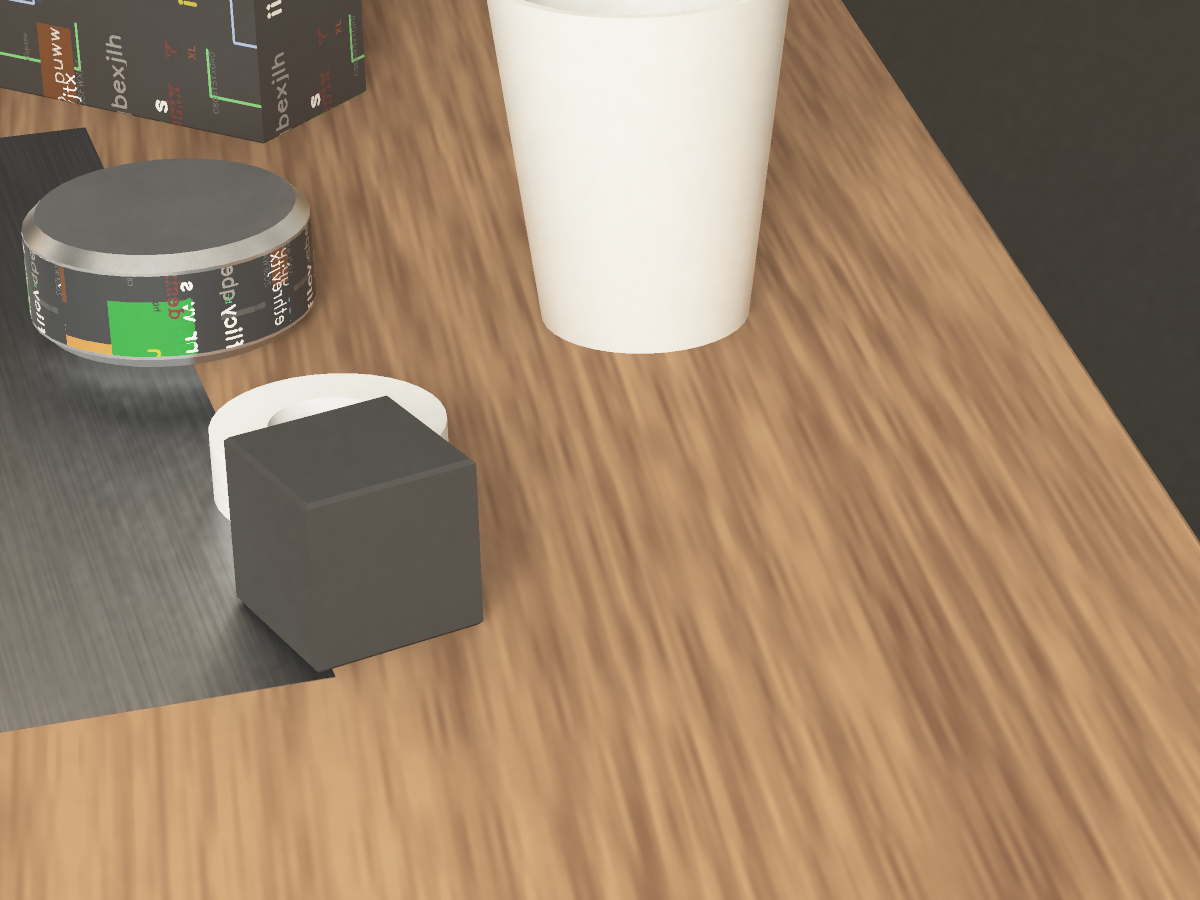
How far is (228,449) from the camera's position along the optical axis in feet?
2.714

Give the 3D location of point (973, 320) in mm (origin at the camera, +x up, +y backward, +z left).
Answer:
(38, -993, -110)

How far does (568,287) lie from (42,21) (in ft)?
0.951

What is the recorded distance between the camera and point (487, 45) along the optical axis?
122.7 cm

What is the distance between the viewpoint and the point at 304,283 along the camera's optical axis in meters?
0.995

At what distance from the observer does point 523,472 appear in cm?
91.0

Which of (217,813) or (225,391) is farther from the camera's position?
(225,391)

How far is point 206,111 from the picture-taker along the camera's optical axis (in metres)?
1.149

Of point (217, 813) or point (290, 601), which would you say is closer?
point (217, 813)

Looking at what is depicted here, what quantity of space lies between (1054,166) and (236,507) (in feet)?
8.938

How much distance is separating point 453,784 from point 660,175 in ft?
0.792

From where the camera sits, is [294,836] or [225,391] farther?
[225,391]

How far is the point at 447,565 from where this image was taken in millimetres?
820

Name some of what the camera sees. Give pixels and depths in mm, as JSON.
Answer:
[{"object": "can", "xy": [169, 262], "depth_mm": 962}]

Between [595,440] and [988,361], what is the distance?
0.122 metres

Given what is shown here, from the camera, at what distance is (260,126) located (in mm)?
1138

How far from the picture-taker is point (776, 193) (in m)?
1.088

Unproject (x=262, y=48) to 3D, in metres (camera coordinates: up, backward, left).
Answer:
(0.134, -1.128, 0.113)
